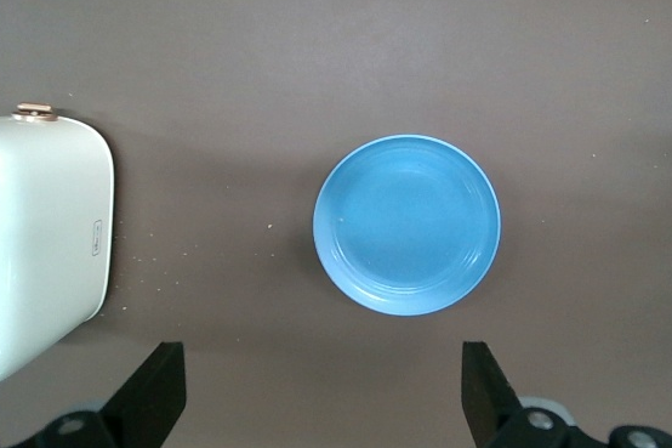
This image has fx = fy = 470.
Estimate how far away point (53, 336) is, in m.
0.444
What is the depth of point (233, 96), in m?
0.506
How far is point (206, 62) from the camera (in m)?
0.500
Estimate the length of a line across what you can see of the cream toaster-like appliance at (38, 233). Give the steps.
Actual span ≈ 23.8 cm
Opposite edges: (38, 105), (38, 353)
Span in pixels = 353 − 105 = 248 px
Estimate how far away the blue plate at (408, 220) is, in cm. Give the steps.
Actual span ≈ 19.8 cm
Opposite edges: (342, 290), (471, 160)
Span in pixels = √((471 − 342)² + (290 − 160)²) = 183 px
Distance = focal length × actual span / span in pixels = 470 × 19.8 / 183 = 50.9 cm
